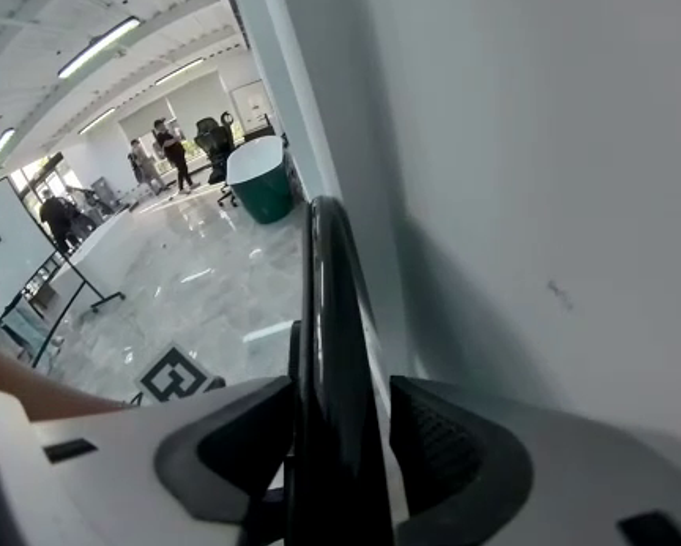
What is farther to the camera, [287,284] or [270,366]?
[287,284]

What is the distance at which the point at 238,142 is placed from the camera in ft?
10.461

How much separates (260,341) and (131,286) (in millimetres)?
2203

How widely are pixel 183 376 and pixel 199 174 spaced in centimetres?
571.5

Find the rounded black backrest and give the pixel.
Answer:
(333, 324)

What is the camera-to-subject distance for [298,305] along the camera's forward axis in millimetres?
1452

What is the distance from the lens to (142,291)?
2098 millimetres

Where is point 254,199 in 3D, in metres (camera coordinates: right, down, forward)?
(-0.847, -0.720, 2.197)

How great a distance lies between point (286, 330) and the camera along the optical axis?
132.9cm

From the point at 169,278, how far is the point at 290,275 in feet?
4.805

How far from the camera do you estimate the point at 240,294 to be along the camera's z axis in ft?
5.460

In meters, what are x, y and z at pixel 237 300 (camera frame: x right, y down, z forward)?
(-0.740, 0.202, 1.620)

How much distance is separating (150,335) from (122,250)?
1970mm

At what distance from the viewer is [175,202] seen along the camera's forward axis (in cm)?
430.2

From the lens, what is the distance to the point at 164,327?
160.1cm

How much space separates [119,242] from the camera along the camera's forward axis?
2.541 metres
